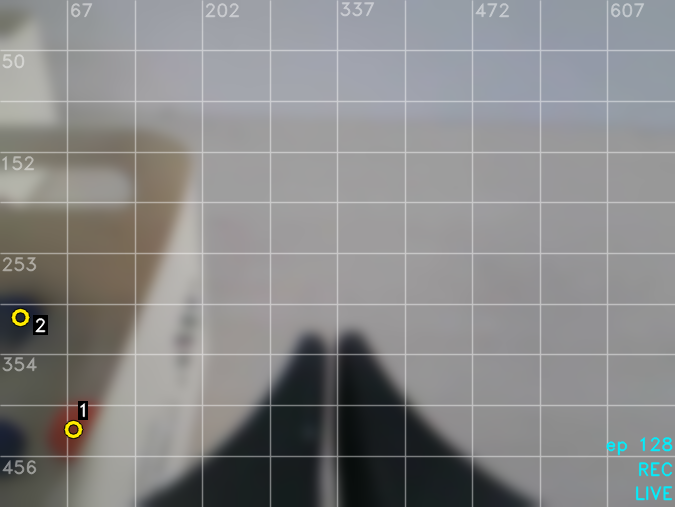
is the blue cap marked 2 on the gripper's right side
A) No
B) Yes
A
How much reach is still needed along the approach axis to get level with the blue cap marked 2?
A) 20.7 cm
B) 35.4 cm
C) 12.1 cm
A
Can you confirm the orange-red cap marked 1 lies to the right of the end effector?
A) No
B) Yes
A
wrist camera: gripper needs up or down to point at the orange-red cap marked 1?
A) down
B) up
A
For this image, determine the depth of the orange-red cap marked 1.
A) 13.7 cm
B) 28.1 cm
B
